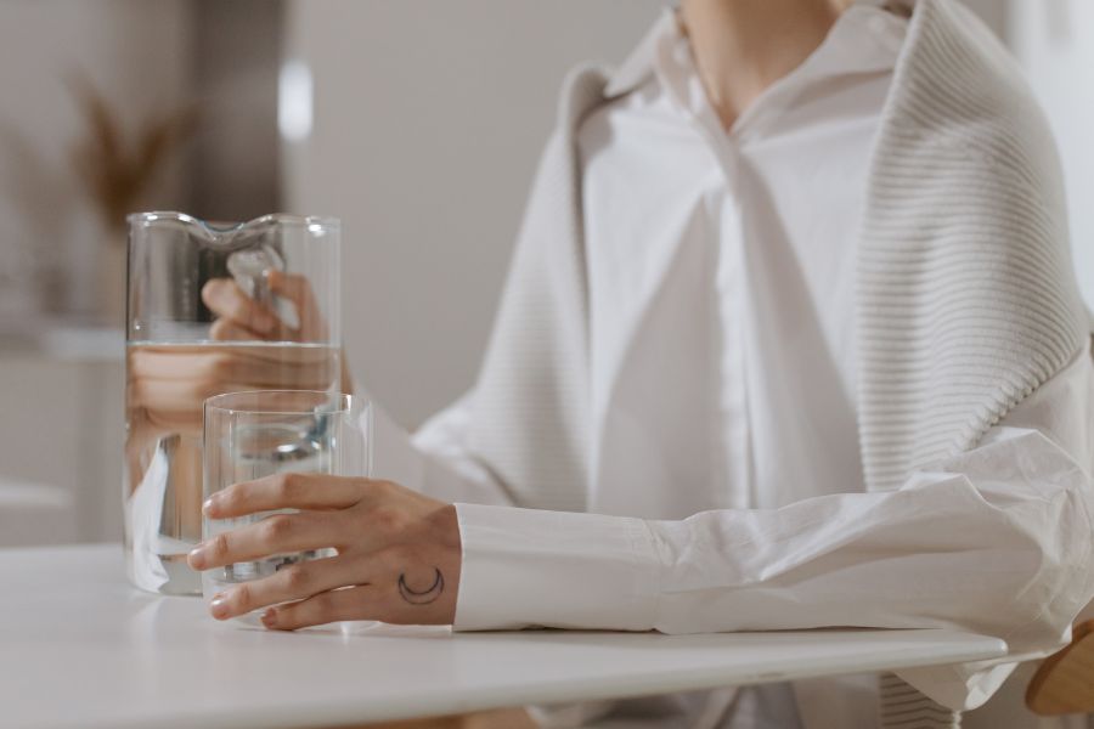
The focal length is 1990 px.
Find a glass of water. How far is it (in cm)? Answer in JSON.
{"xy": [277, 451], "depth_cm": 112.4}
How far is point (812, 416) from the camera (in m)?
1.583
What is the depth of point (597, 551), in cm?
109.1
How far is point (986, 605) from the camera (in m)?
1.124
